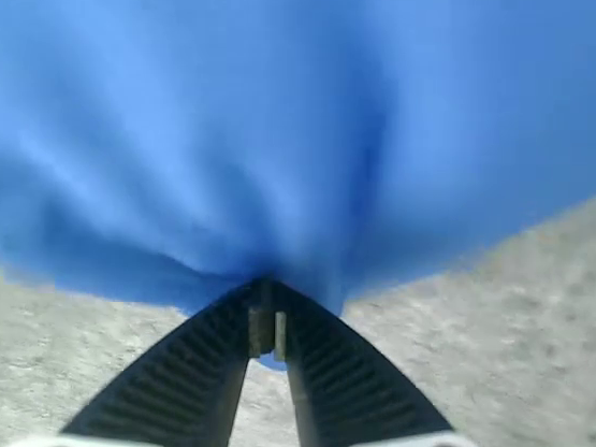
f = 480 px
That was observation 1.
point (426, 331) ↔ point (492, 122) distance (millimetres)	65
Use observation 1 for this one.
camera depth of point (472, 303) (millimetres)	132
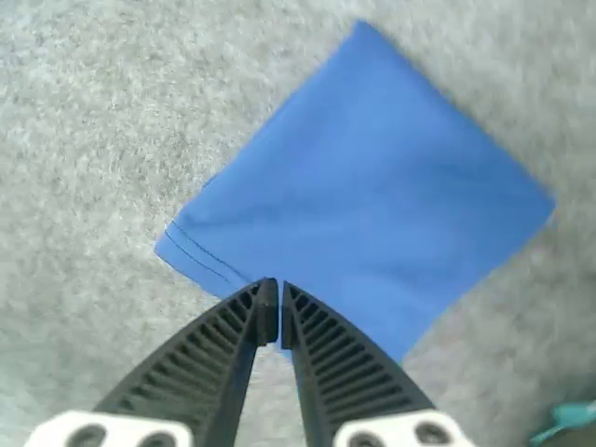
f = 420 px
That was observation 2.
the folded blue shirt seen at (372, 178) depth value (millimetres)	243
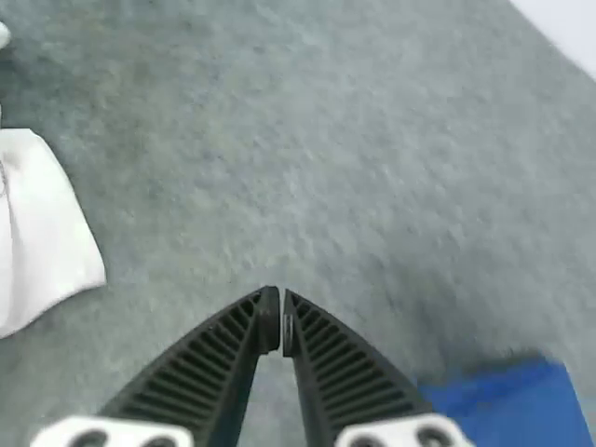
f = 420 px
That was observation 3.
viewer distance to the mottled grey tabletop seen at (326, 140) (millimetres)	302
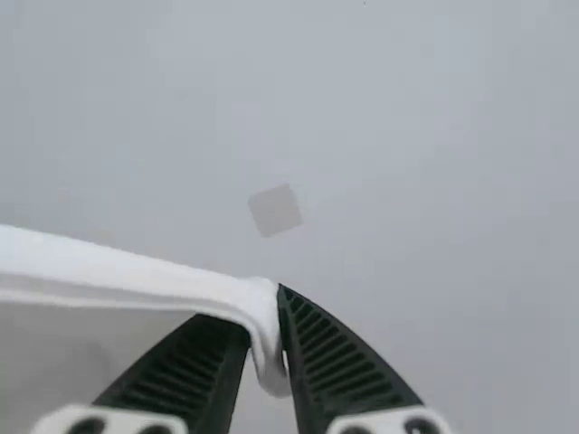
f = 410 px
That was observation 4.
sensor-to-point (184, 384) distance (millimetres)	87
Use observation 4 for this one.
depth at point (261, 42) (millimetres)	477
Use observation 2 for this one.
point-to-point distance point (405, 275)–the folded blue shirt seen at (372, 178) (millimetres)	60
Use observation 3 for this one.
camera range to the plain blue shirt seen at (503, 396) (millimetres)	247
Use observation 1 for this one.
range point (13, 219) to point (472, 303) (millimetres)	127
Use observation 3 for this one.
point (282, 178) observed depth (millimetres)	291
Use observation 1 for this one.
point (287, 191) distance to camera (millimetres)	122
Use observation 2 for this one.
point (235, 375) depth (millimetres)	97
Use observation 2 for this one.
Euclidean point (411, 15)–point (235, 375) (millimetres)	216
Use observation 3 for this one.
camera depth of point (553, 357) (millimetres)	316
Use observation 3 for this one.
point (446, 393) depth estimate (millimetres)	252
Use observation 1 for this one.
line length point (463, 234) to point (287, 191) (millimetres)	44
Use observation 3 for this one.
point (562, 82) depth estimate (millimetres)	347
